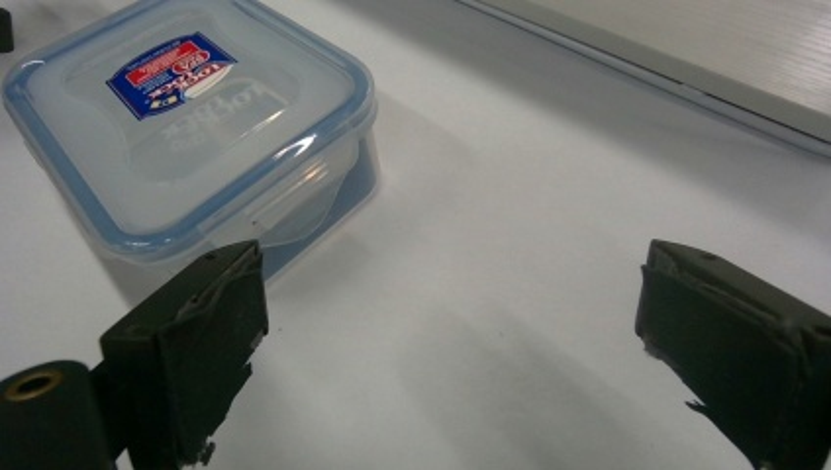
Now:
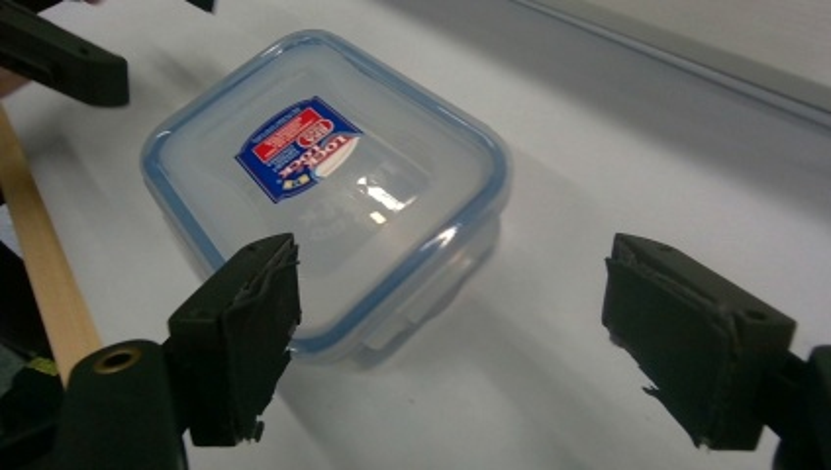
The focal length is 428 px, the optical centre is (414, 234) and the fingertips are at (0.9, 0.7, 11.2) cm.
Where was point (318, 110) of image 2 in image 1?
[198, 43]
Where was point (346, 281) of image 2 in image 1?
[198, 185]
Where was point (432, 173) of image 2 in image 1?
[297, 93]
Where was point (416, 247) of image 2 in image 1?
[271, 154]
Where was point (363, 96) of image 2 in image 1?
[244, 33]
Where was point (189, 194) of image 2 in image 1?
[51, 115]
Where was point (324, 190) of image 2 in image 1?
[190, 109]
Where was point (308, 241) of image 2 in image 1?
[167, 153]
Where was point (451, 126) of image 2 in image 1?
[322, 56]
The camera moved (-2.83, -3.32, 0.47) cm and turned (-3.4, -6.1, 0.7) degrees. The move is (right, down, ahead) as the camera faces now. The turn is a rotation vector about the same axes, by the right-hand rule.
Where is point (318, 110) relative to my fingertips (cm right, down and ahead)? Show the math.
Match in image 1: (198, 43)
Lens distortion: small
Without the rotation = (198, 43) rotated by (3.4, 6.1, -0.7) degrees = (245, 24)
Parallax in y = 24 - 110 = -86 px
Pixels from centre = 24 - 234 = -210 px
Depth = (focal length × move down - pixels from centre × move ahead) / parallax = (428 × (-3.32) - (-210) × 0.47) / (-86) = (-1420.96 - (-98.7)) / (-86) = -1322.26 / (-86) = 15.4 cm
Right of the camera = (x - centre x) × depth / focal length = (318 - 414) × 15.4 / 428 = -3.5 cm
Down from the camera = (y - centre y) × depth / focal length = (110 - 234) × 15.4 / 428 = -4.5 cm
From the fingertips = (right, down, depth) - fingertips = (-3.5, -4.5, 15.4) - (0.9, 0.7, 11.2) = (-4.4, -5.2, 4.2) cm
Between the fingers? no
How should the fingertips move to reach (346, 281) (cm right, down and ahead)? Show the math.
Match in image 1: (198, 185)
Lens distortion: small
Without the rotation = (198, 185) rotated by (3.4, 6.1, -0.7) degrees = (250, 164)
Parallax in y = 164 - 281 = -117 px
Pixels from centre = 164 - 234 = -70 px
Depth = (focal length × move down - pixels from centre × move ahead) / parallax = (428 × (-3.32) - (-70) × 0.47) / (-117) = (-1420.96 - (-32.9)) / (-117) = -1388.06 / (-117) = 11.9 cm
Right of the camera = (x - centre x) × depth / focal length = (346 - 414) × 11.9 / 428 = -1.9 cm
Down from the camera = (y - centre y) × depth / focal length = (281 - 234) × 11.9 / 428 = 1.3 cm
From the fingertips = (right, down, depth) - fingertips = (-1.9, 1.3, 11.9) - (0.9, 0.7, 11.2) = (-2.8, 0.6, 0.7) cm
Between the fingers? maybe
